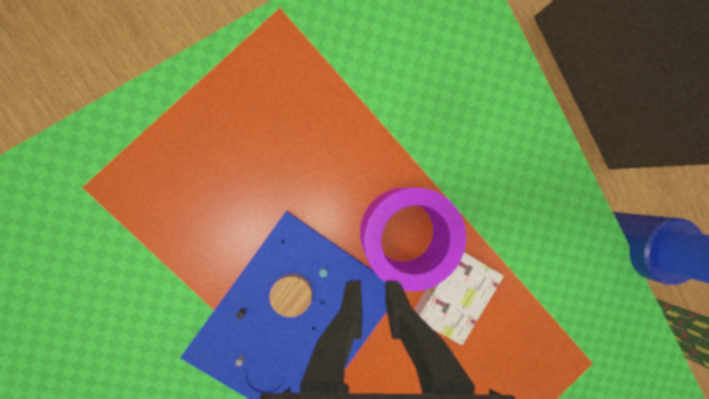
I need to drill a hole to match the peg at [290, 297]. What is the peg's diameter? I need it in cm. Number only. 4.8
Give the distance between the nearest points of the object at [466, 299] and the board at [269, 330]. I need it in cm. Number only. 3.0
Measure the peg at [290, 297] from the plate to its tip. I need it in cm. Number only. 1.0
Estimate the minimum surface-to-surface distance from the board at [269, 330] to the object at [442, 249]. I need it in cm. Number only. 0.6
